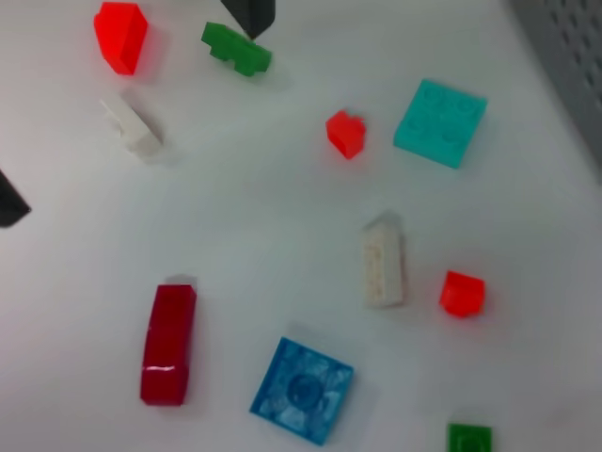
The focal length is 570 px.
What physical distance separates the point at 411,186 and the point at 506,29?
0.093 metres

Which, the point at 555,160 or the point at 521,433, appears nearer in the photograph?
the point at 521,433

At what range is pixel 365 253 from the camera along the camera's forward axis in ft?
0.820

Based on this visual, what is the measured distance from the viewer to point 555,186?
25.2 cm

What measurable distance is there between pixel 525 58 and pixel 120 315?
22.1cm

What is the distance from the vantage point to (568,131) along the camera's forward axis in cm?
25.9

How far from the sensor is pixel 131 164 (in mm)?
279

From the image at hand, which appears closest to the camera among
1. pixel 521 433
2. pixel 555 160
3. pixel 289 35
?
pixel 521 433

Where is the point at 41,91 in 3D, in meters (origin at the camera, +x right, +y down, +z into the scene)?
(-0.137, -0.071, 0.299)

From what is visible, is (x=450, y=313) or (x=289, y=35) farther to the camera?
(x=289, y=35)

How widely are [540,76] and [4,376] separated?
277mm

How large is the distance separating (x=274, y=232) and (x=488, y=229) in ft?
0.311

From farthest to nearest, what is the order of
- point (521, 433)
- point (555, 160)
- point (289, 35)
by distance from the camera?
point (289, 35), point (555, 160), point (521, 433)

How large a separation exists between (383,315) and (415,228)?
42mm

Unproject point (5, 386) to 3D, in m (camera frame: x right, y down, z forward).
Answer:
(-0.131, 0.068, 0.250)

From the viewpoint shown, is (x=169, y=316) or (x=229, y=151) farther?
(x=229, y=151)

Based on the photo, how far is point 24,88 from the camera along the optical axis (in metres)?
0.300

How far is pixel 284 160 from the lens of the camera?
0.887 ft

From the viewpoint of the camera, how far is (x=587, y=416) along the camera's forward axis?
0.222m

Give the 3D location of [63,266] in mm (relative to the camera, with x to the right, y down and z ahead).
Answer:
(-113, 17, 266)

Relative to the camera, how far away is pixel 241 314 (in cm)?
24.9

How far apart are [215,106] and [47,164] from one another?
88 millimetres

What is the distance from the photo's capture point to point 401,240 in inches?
9.91
